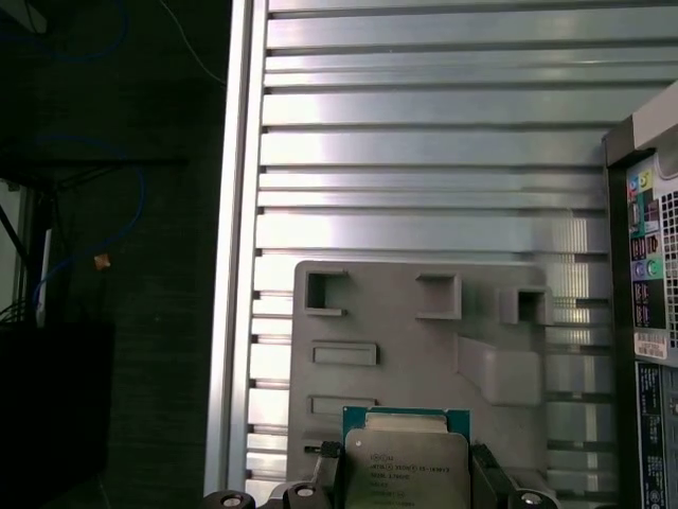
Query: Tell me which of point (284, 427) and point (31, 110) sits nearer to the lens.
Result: point (284, 427)
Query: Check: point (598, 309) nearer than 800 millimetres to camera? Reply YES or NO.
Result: YES.
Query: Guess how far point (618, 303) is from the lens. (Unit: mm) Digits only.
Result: 345
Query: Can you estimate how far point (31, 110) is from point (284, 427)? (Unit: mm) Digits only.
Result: 1524
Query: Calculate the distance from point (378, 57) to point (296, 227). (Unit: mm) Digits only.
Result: 176
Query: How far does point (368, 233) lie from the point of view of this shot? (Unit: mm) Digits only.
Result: 377
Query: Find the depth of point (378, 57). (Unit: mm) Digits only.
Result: 388
